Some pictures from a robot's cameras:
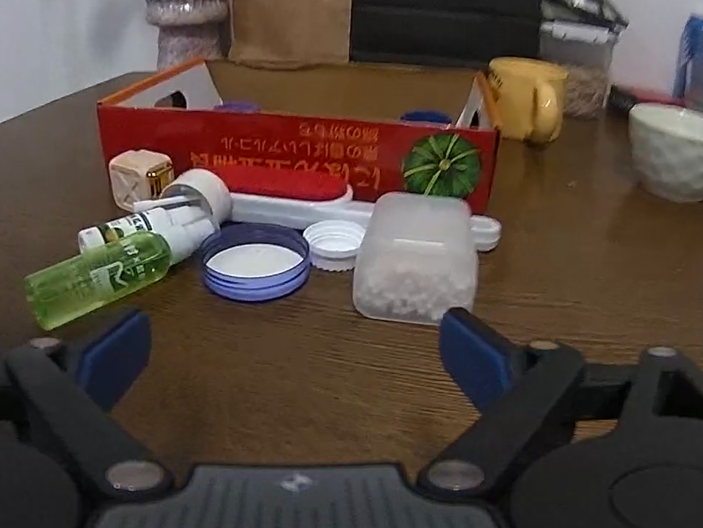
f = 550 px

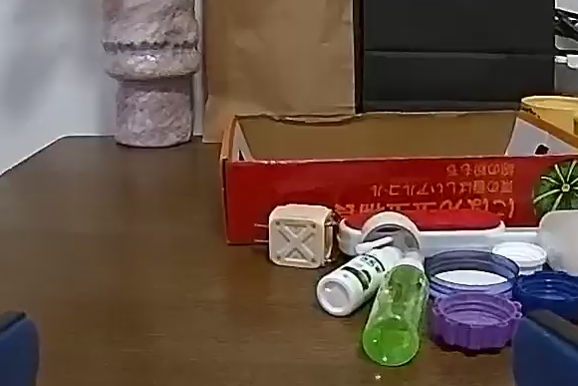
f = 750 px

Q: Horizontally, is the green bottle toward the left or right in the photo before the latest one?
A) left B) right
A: A
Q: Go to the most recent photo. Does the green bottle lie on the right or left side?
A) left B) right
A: B
